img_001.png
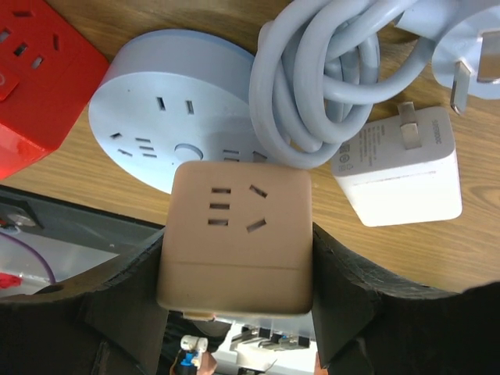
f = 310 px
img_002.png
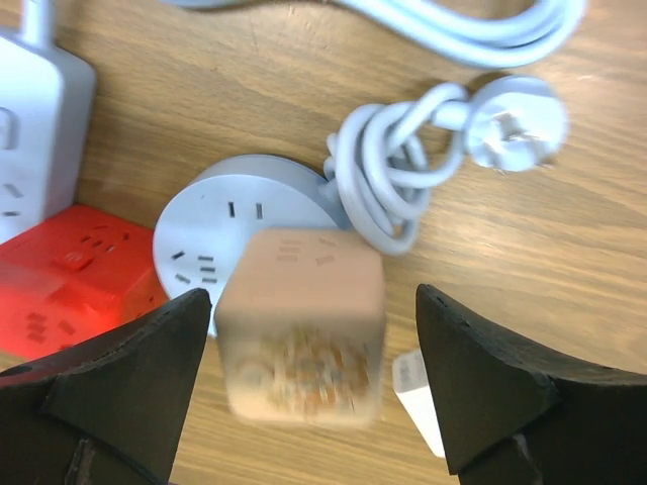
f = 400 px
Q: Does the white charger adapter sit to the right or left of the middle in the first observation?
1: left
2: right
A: 2
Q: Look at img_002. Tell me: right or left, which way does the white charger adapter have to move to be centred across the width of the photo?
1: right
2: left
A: 1
